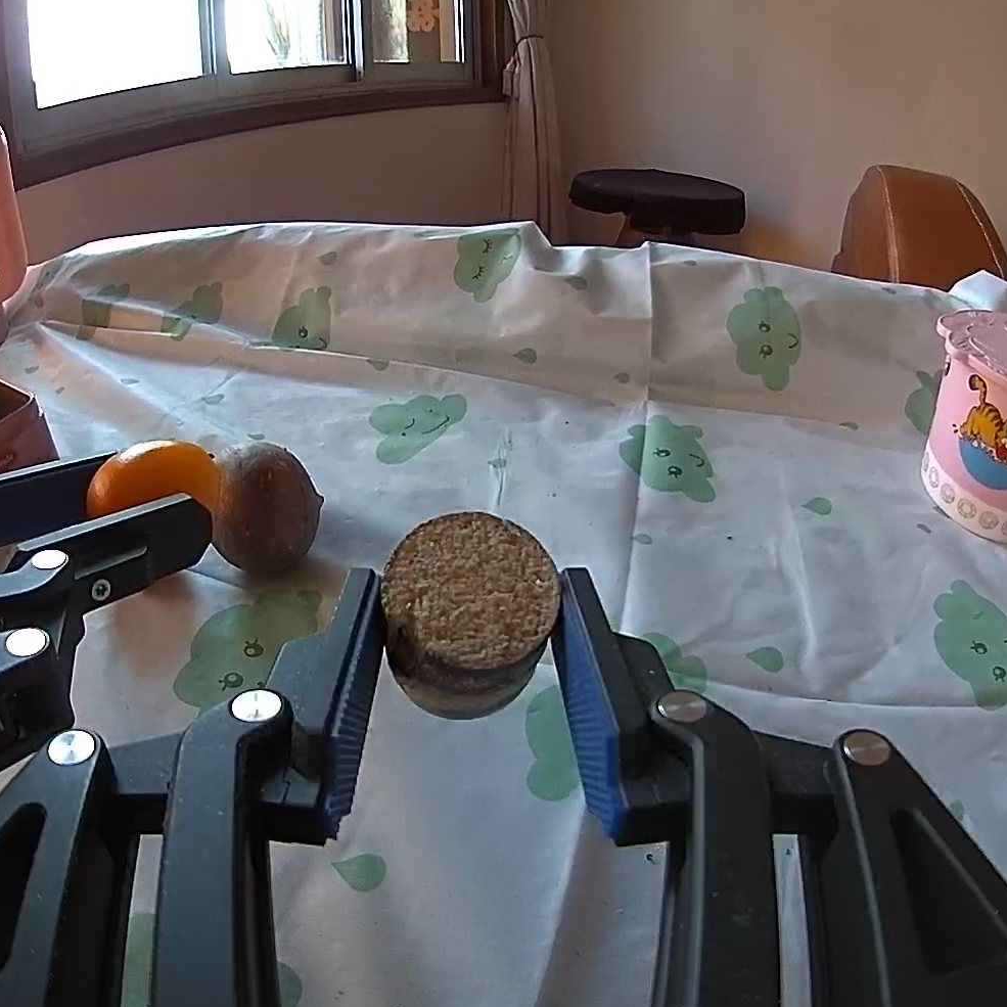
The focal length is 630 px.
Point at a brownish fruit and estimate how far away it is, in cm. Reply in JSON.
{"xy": [264, 520], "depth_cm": 20.4}
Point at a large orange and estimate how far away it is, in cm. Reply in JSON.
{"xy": [156, 469], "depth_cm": 14.9}
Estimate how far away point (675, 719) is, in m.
0.073
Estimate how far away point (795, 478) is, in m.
0.263
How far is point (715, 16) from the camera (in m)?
1.823
